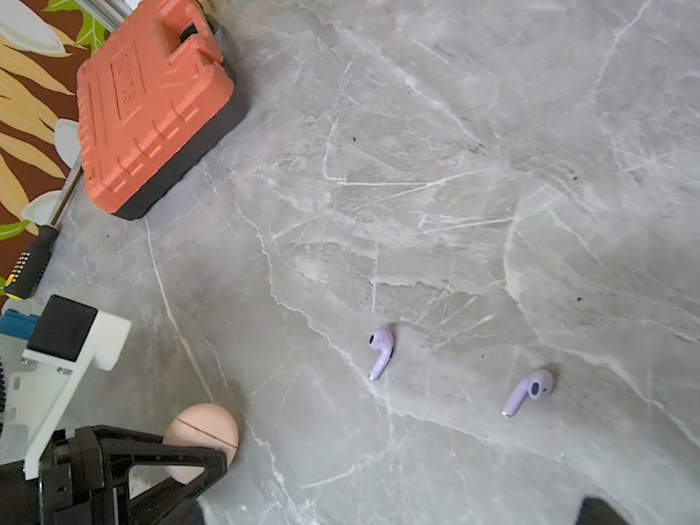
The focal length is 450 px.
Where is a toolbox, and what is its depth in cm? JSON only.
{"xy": [157, 95], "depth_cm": 46.4}
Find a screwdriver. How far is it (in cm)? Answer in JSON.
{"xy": [29, 269], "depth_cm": 55.4}
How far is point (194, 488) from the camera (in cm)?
30.4
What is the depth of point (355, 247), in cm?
34.3
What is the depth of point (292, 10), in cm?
51.0
